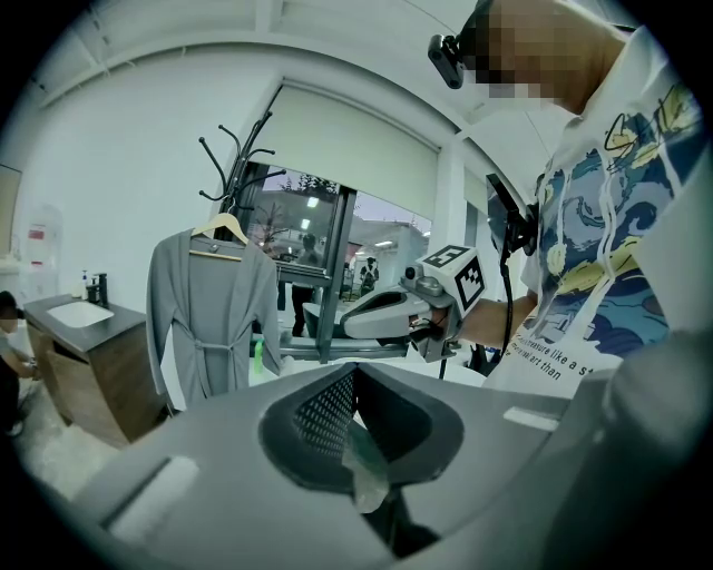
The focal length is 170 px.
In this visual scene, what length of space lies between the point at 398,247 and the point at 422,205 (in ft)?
1.34

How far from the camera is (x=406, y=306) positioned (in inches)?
7.58

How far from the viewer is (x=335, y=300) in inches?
44.31

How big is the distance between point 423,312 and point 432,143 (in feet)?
5.87

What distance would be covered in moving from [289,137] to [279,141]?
7.2 centimetres

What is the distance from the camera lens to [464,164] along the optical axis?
48.45 inches

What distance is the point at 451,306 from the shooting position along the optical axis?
0.600ft

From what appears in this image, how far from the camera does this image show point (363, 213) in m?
1.24

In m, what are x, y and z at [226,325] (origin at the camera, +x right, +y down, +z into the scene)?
(-0.475, 0.156, 0.515)

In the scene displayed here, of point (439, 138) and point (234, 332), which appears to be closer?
point (234, 332)

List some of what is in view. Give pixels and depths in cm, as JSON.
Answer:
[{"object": "robe", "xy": [211, 323], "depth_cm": 48.0}]

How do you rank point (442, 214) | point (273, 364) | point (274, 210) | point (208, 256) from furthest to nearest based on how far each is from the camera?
point (442, 214)
point (274, 210)
point (273, 364)
point (208, 256)

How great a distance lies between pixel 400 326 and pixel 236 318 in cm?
60.2

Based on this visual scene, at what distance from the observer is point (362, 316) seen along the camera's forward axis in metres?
0.19

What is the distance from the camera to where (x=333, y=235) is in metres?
1.11

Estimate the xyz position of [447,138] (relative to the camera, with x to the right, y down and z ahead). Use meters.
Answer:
(0.819, -1.316, 1.138)

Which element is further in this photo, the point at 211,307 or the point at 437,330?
the point at 211,307

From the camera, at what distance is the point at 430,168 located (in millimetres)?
1247
